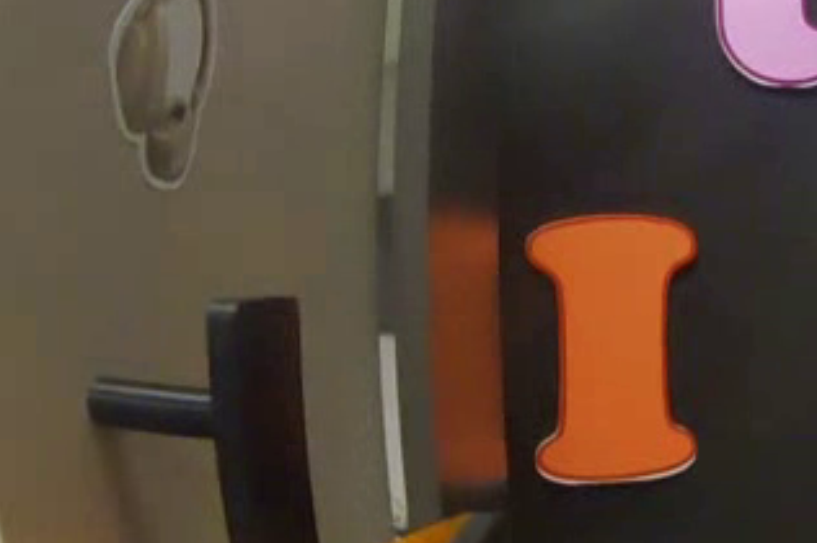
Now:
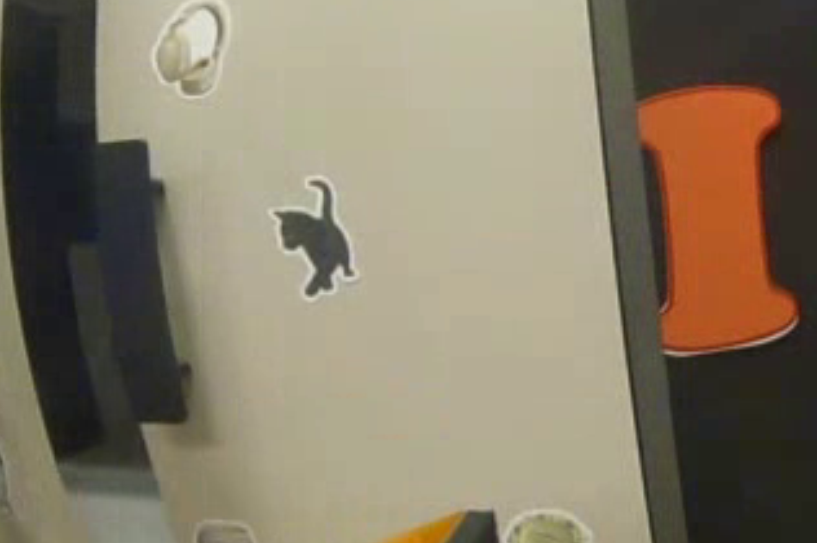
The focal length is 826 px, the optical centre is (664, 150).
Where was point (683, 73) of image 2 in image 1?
[594, 199]
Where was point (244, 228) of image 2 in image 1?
out of view
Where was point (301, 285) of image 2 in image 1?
hidden
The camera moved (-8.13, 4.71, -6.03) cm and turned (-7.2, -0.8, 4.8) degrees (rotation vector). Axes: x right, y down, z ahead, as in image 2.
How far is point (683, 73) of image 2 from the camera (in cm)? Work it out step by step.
Match in image 1: (594, 199)
Lens distortion: too large to triangulate
Estimated depth ≈ 84.7 cm
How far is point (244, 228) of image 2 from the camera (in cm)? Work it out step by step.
Match in image 1: out of view, so can't triangulate
Estimated depth ≈ 32.4 cm
